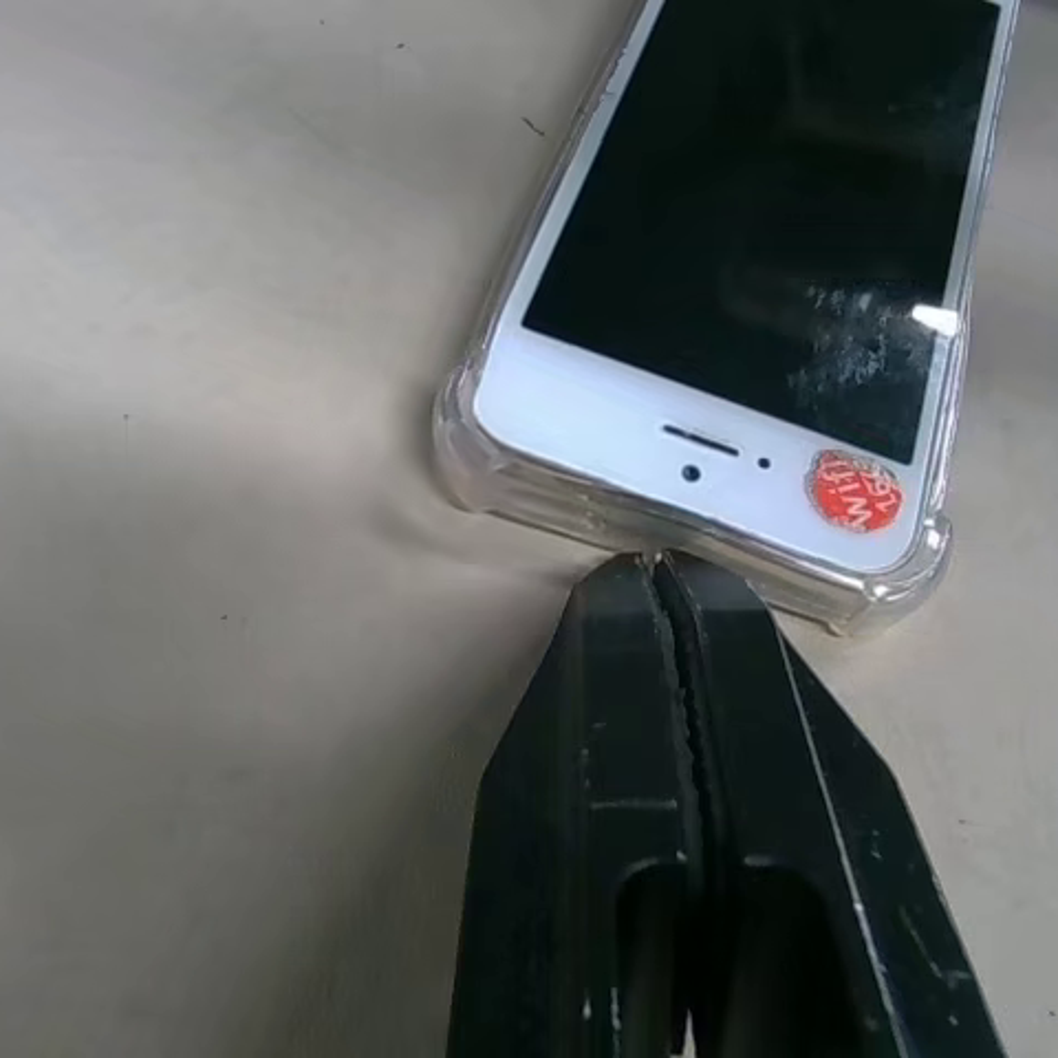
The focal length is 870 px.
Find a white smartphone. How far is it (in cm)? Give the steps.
Position in the image: (730, 320)
Endpoints: (552, 194), (965, 294)
Size in the image = √((965 - 552)² + (294 - 194)²) = 425 px
Real size ≈ 5.7 cm
Depth = focal length · real size / size in the image = 870 · 5.7 / 425 = 11.7 cm
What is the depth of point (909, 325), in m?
0.11
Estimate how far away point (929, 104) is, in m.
0.13
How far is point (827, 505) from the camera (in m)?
0.10
